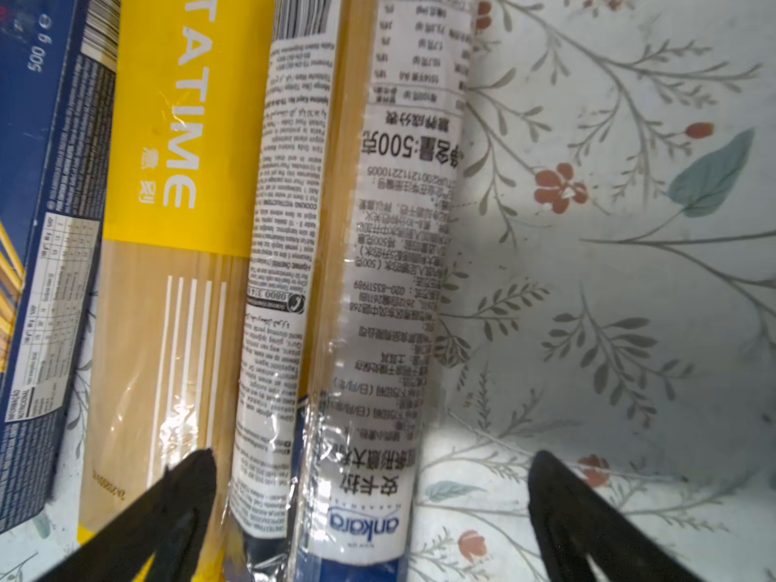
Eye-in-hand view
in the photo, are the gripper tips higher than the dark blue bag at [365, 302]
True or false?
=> False.
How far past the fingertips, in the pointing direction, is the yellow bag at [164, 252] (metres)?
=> Around 0.065 m.
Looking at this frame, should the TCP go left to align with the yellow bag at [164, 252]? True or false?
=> True.
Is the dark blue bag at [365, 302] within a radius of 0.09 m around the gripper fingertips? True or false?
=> True.
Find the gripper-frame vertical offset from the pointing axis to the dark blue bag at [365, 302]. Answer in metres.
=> Up 0.028 m.
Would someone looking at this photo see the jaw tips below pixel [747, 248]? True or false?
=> True.
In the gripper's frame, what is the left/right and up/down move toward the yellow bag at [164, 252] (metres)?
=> Left 0.083 m, up 0.038 m.
